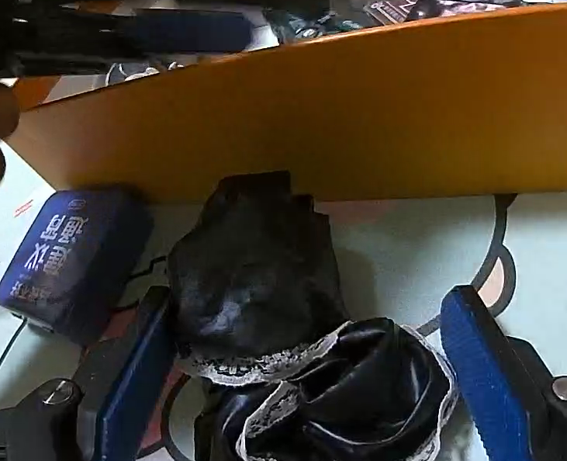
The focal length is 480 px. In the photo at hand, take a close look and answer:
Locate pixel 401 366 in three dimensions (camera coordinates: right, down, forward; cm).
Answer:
(2.6, 3.2, 10.4)

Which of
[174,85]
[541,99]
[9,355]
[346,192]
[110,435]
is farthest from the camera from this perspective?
[9,355]

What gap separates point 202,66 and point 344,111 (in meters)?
0.040

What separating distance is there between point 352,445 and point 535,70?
9.3 cm

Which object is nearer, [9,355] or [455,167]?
[455,167]

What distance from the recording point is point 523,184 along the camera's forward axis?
0.425 ft

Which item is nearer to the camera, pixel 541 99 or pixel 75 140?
pixel 541 99

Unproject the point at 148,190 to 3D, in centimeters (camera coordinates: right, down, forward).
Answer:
(-5.6, -1.6, 19.1)

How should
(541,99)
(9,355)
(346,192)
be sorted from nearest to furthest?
(541,99)
(346,192)
(9,355)

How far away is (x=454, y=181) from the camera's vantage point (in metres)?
0.137

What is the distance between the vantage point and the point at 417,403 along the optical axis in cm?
9.9

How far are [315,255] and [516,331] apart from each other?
57 mm

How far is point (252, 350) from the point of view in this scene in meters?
0.107

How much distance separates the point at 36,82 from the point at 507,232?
8.56 inches

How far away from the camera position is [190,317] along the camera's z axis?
111 millimetres

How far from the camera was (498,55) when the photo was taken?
0.303 ft

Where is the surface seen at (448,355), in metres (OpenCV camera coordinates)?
(0.040, 0.032, 0.110)

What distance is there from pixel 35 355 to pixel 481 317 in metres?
0.181

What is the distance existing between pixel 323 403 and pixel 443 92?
0.254 ft

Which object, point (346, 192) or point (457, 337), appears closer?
point (457, 337)

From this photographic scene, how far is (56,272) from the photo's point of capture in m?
0.174

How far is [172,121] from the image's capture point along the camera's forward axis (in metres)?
0.146

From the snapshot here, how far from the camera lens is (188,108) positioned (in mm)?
137
